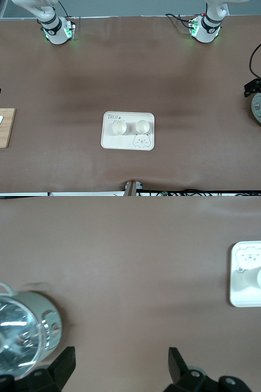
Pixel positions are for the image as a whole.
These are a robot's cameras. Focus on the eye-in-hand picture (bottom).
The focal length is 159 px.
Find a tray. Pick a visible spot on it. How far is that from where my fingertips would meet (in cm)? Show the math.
Where the fingertips would meet: pixel (121, 355), depth ≈ 16.4 cm
Tray: pixel (238, 298), depth ≈ 54.9 cm
Ahead = object depth - fingertip depth = 54.9 - 16.4 = 38.5 cm
Right of the fingertips ≈ 38.5 cm
Down from the fingertips ≈ -5.2 cm
Distance = √(ahead² + right² + down²) = √(38.5² + 38.5² + (-5.2)²) = 54.7 cm
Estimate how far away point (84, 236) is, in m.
0.54
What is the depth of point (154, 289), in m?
0.56
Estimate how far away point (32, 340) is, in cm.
50.9
